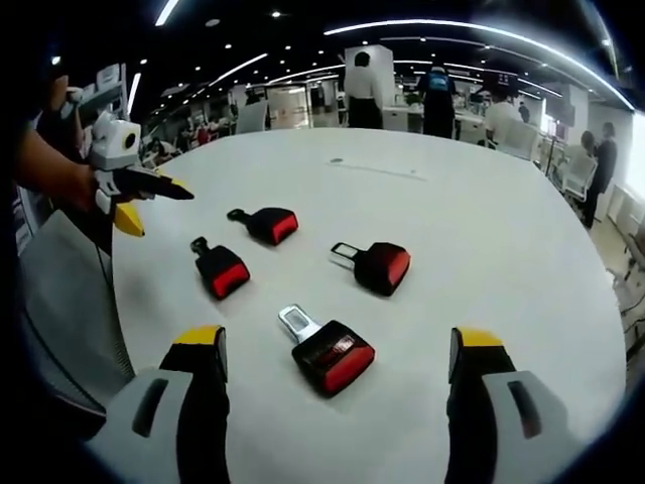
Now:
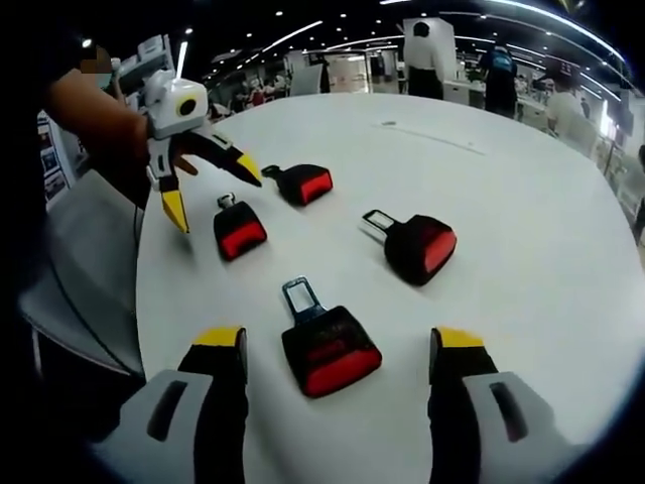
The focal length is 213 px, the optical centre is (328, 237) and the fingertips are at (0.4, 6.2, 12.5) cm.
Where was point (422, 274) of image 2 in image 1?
[389, 287]
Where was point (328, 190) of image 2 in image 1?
[294, 229]
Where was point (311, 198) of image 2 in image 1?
[282, 237]
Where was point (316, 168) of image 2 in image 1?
[282, 211]
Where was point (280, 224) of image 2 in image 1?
[258, 263]
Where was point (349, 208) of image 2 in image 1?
[315, 243]
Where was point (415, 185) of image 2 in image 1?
[368, 216]
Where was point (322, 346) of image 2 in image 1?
[327, 352]
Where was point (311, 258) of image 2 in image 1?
[295, 288]
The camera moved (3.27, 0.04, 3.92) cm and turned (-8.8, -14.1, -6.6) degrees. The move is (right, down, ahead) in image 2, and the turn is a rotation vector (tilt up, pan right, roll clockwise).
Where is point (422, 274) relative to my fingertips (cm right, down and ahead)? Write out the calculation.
In image 1: (389, 287)
Lens distortion: too large to triangulate
Depth ≈ 15.0 cm
Right of the camera ≈ 7.2 cm
Down from the camera ≈ 2.9 cm
Offset = (right, down, depth) − fingertips = (7.2, 2.9, 15.0) − (0.4, 6.2, 12.5) = (6.8, -3.3, 2.5) cm
Would closing now pinch that exact spot? no
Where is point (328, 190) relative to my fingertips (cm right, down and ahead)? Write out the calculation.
In image 1: (294, 229)
Lens distortion: small
With the camera's turn undone = (294, 229) rotated by (8.8, 14.1, 6.6) degrees = (350, 195)
Parallax in x = 350 − 328 = 22 px
Pixels from centre = 350 − 328 = 22 px
Depth = (focal length × move right − pixels from centre × move ahead) / parallax = (213 × 3.27 − 22 × 3.92) / 22 = (696.51 − 86.24) / 22 = 610.27 / 22 = 27.7 cm
Right of the camera = (x − centre x) × depth / focal length = (328 − 328) × 27.7 / 213 = 0.0 cm
Down from the camera = (y − centre y) × depth / focal length = (190 − 237) × 27.7 / 213 = -6.1 cm
Offset = (right, down, depth) − fingertips = (0.0, -6.1, 27.7) − (0.4, 6.2, 12.5) = (-0.4, -12.3, 15.2) cm
Would closing now pinch that exact spot? no
